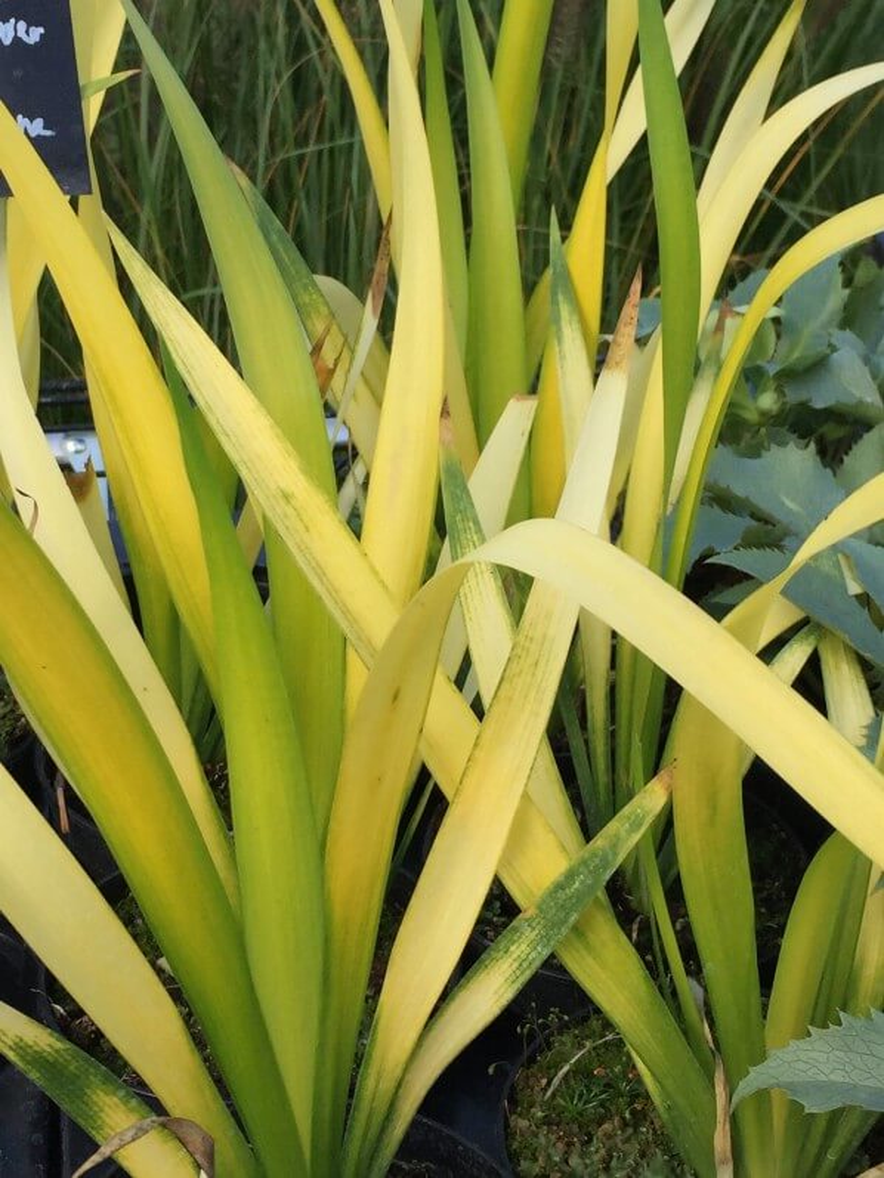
I'd like to know the distance between the spot at pixel [283, 821] and the serrated green leaf at [779, 484]. Give it in cm. Digits only.
Answer:
26.3
I'd like to know the distance between the spot at pixel [401, 521] and the spot at pixel [781, 816]. Give it in cm. Digits only.
Answer:
23.3
Looking at this photo, what's the depth of the serrated green leaf at [779, 484] (cm)? Digits only.
Answer:
64.8
Can you tell how far the spot at pixel [283, 821] is from the camera (cm)? Digits only.
Answer:
47.5
Which of the spot at pixel [401, 521] or the spot at pixel [781, 816] is the shorter distance from the camera?
Answer:
spot at pixel [401, 521]
what is distance of the spot at pixel [5, 141] to the camera
Give it in cm. Digits only.
Answer:
49.0
